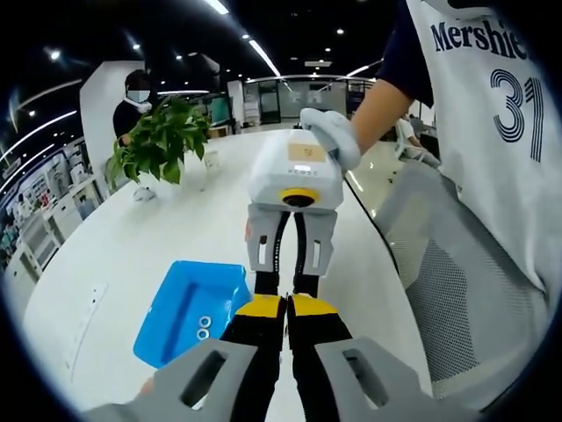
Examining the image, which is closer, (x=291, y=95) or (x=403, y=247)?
(x=403, y=247)

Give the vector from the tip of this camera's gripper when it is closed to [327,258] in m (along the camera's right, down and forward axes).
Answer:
(0.037, -0.015, 0.052)

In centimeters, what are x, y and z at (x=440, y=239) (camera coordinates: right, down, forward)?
(25.7, 4.6, 22.3)

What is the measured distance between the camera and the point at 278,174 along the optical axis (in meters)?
0.117

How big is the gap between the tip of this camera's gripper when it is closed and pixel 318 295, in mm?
152

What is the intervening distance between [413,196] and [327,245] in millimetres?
251

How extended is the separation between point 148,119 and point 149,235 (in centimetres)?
38.5

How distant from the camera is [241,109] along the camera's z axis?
18.958ft

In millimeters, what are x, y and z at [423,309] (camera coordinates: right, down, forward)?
(222, 156, 202)

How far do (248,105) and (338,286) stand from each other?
269.80 inches

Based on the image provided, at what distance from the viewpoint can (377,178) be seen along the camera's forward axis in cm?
239.4

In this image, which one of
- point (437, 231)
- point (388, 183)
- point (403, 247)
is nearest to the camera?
point (437, 231)

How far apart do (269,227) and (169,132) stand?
453 mm

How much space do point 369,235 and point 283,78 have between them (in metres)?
6.655

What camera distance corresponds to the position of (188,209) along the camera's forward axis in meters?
0.484

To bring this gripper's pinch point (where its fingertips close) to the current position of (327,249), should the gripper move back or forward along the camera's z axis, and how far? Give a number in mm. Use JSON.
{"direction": "forward", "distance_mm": 55}

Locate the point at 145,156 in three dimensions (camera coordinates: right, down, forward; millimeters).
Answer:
(-397, -156, 402)

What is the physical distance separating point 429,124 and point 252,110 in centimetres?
580.9

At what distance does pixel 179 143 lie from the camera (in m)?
0.466

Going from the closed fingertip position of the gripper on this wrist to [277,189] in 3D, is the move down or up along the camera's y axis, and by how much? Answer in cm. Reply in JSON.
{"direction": "up", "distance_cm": 7.4}

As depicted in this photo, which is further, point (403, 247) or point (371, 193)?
point (371, 193)

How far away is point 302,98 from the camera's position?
5.528 m

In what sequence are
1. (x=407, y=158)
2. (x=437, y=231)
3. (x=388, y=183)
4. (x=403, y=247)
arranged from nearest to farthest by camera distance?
1. (x=437, y=231)
2. (x=403, y=247)
3. (x=407, y=158)
4. (x=388, y=183)

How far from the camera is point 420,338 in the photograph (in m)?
0.154

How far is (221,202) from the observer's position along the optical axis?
1.644ft

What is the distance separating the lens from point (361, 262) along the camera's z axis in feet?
0.944

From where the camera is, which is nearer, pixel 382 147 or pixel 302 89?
pixel 382 147
